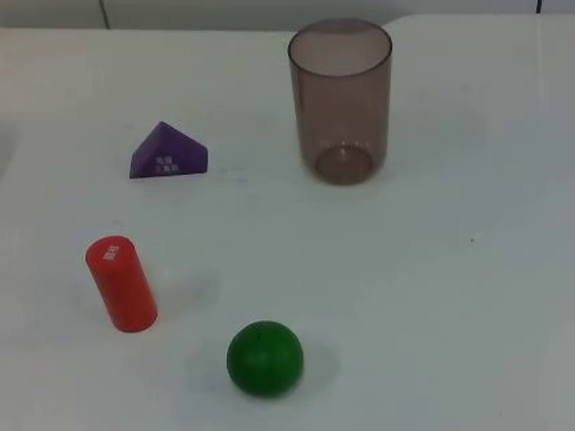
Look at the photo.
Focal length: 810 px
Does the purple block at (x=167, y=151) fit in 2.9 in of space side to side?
yes
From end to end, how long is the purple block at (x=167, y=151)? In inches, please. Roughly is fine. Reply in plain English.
I'd guess 2 in.
